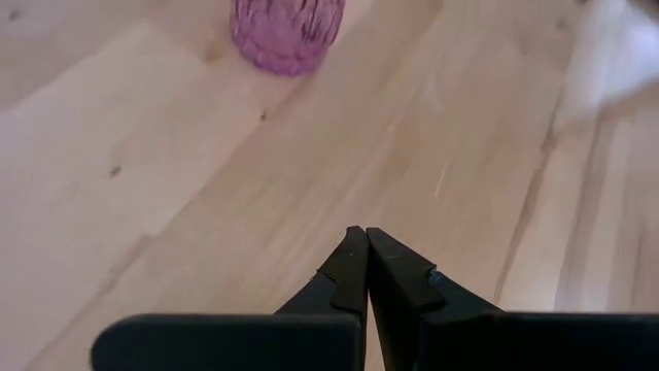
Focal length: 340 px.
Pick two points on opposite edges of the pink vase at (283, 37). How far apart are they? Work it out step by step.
Actual span: about 6.4 cm
Endpoints: (233, 37), (335, 37)
Apparent span = 335 - 233 = 102 px
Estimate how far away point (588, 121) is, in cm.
31.1
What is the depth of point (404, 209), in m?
0.210
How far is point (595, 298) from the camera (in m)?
0.233
